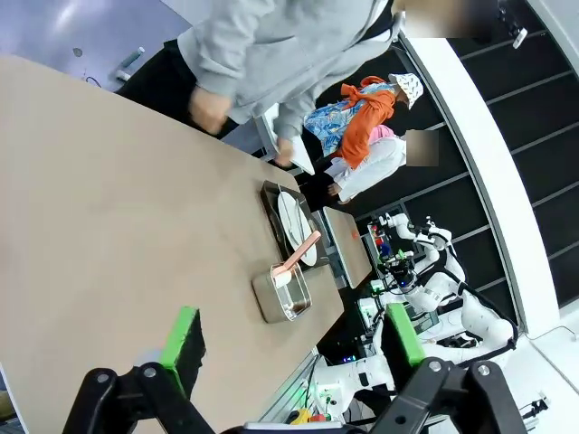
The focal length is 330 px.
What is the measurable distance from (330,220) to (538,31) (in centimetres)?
399.3

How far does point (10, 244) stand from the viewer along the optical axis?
0.248 metres

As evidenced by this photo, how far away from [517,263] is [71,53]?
181.68 inches

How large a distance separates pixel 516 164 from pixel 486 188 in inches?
19.81

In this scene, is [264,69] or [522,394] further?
[522,394]

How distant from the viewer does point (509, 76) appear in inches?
123.02

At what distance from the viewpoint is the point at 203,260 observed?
562mm

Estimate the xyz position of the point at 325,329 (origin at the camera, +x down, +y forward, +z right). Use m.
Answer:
(0.331, 0.972, 0.112)

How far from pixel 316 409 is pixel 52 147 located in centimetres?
106.8

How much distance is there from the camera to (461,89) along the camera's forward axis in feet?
11.091

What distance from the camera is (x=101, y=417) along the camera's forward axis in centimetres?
7.6

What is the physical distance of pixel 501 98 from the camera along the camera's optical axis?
10.482 ft

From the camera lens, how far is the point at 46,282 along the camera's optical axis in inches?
10.87

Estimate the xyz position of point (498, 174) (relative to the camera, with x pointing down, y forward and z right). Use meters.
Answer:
(-0.552, 3.297, 2.469)

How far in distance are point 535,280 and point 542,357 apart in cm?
100.2

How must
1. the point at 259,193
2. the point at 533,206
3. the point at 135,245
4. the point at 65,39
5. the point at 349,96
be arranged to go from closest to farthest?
the point at 135,245 < the point at 259,193 < the point at 65,39 < the point at 349,96 < the point at 533,206

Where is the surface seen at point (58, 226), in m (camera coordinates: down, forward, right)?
(0.005, 0.315, -0.266)

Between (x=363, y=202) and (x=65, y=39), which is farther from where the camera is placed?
(x=363, y=202)

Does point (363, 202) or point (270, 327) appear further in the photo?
point (363, 202)

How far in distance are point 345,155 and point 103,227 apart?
6.067ft

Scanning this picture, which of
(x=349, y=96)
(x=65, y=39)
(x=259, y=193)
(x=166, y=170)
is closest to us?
(x=166, y=170)

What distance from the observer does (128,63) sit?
5.872 feet

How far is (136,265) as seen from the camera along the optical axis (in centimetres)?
41.3
